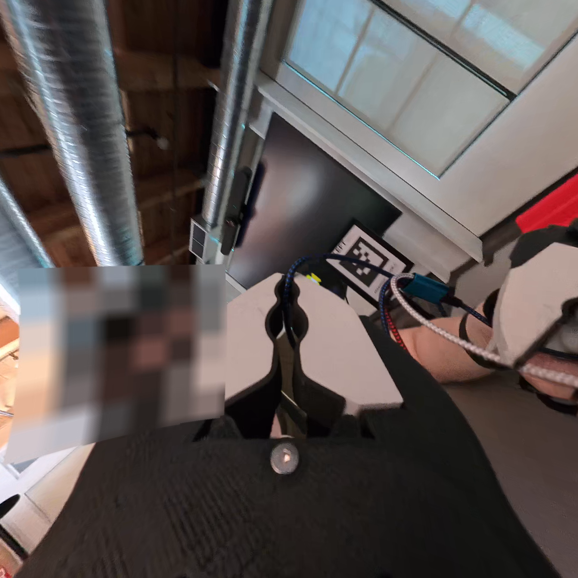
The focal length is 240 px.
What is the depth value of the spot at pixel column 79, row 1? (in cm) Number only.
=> 115.0
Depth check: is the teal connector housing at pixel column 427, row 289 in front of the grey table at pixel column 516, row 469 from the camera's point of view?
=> Yep.
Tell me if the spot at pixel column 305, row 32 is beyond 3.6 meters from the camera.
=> Nope.
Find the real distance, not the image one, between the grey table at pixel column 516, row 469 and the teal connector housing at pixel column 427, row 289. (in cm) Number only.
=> 27.0
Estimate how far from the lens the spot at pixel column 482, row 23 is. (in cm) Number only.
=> 178.8
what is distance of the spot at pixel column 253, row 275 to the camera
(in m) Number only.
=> 2.405
